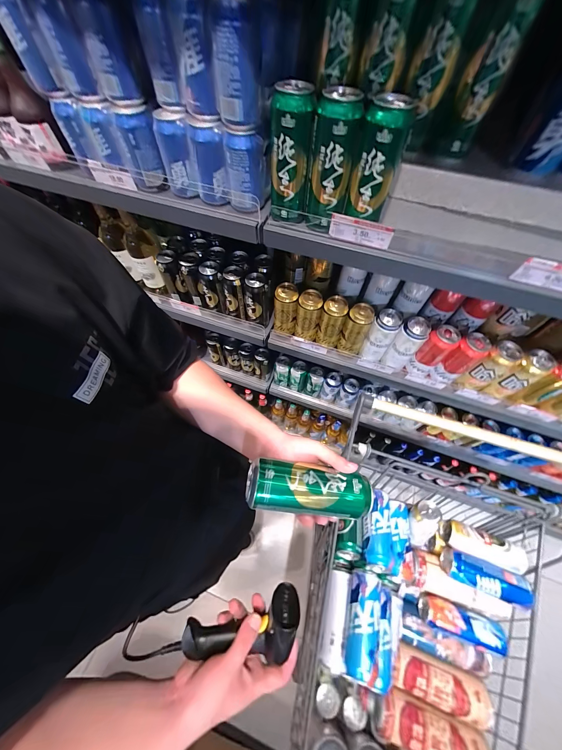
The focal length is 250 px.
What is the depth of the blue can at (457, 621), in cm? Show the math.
Edge pixels: (416, 604), (507, 644)
True span ≈ 23.6 cm
Span in the image = √((507 − 416)² + (644 − 604)²) = 99 px
Depth = focal length × true span / span in the image = 250 × 23.6 / 99 = 59.6 cm
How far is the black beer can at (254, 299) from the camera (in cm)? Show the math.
Edge pixels: (255, 272), (257, 323)
True span ≈ 15.0 cm
Span in the image = √((257 − 255)² + (323 − 272)²) = 51 px
Depth = focal length × true span / span in the image = 250 × 15.0 / 51 = 73.5 cm
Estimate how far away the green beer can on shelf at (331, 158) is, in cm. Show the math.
Edge pixels: (345, 86), (316, 230)
True span ≈ 22.8 cm
Span in the image = √((345 − 316)² + (230 − 86)²) = 147 px
Depth = focal length × true span / span in the image = 250 × 22.8 / 147 = 38.8 cm
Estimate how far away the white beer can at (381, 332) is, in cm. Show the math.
Edge pixels: (394, 309), (368, 361)
True span ≈ 15.2 cm
Span in the image = √((394 − 368)² + (361 − 309)²) = 58 px
Depth = focal length × true span / span in the image = 250 × 15.2 / 58 = 65.5 cm
